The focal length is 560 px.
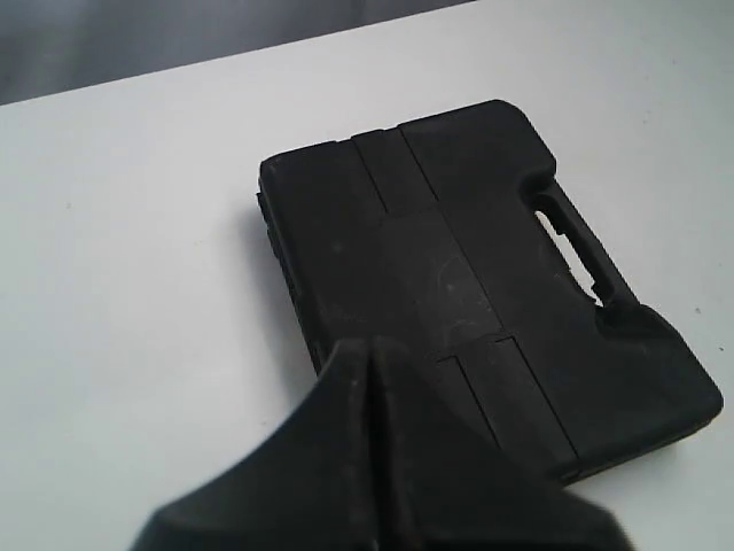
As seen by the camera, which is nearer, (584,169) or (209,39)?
(584,169)

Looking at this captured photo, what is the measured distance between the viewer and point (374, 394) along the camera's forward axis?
9.7 cm

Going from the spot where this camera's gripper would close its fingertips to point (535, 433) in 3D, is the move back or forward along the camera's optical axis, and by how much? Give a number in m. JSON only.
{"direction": "forward", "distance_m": 0.189}

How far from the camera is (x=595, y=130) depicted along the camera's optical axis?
507mm

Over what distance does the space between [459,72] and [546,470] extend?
1.229 ft

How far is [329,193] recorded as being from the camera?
39.0 centimetres

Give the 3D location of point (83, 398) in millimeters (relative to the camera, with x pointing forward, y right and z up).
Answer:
(369, -182, -96)

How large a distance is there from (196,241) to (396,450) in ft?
1.26

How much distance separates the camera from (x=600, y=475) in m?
0.35

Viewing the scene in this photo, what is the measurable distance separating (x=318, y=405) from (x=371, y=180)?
1.048ft

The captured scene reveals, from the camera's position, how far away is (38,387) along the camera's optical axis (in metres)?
0.37

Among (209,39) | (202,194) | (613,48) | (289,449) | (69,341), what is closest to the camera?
(289,449)

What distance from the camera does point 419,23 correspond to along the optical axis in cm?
58.0

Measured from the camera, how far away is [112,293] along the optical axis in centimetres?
41.0

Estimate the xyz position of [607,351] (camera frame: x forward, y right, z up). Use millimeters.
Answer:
(336, 143, -60)

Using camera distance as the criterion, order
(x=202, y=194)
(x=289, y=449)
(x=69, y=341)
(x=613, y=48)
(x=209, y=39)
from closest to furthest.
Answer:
(x=289, y=449) < (x=69, y=341) < (x=202, y=194) < (x=613, y=48) < (x=209, y=39)

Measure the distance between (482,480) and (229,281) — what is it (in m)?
0.37

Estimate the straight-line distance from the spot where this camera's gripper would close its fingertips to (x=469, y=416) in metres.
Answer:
0.21

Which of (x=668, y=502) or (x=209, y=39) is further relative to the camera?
(x=209, y=39)

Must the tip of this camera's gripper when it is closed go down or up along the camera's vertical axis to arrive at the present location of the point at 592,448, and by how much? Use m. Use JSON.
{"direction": "down", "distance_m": 0.075}

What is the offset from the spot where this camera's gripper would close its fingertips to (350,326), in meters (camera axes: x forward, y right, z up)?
(0.218, -0.010, -0.014)

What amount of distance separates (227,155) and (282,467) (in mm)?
440

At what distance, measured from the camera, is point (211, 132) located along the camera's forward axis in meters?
0.49

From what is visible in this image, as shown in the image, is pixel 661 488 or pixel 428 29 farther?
pixel 428 29

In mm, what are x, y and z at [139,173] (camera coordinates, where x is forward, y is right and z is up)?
(468, -186, 63)

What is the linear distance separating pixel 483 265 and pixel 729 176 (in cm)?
27.1

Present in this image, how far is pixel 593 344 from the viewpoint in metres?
0.34
